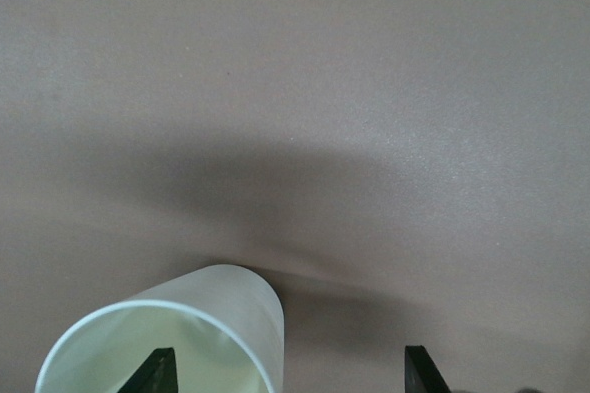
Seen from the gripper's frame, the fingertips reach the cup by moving 1.8 centimetres left, 3.5 centimetres up and 4.6 centimetres back.
